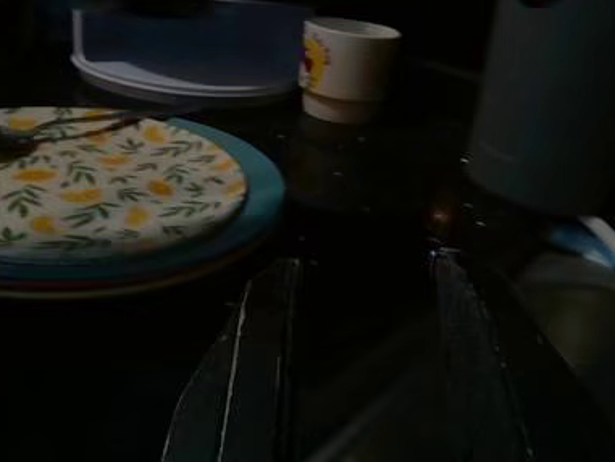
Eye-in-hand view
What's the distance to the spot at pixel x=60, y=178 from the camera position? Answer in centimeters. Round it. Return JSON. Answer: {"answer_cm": 33}
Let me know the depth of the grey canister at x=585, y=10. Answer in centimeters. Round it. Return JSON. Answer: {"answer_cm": 38}
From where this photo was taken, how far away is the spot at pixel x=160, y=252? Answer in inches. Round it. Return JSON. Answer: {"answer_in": 11}
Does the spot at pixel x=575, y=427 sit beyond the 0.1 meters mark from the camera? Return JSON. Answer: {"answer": false}
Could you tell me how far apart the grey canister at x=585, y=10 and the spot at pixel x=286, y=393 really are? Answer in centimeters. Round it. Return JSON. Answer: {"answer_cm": 38}
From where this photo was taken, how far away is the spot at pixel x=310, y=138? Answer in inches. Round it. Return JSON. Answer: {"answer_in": 20}
